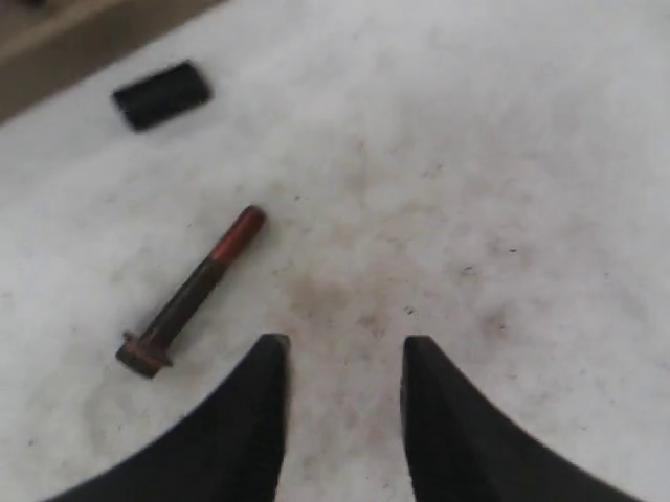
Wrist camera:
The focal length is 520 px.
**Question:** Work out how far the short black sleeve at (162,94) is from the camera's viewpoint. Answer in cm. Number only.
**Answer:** 20.3

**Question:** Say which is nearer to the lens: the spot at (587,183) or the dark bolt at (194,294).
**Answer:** dark bolt at (194,294)

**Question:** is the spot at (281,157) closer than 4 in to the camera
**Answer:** No.

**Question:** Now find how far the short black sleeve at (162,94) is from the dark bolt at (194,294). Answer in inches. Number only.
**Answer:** 3.1

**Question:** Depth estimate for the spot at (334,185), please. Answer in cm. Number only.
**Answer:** 22.6

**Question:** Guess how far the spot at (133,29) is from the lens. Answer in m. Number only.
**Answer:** 0.196

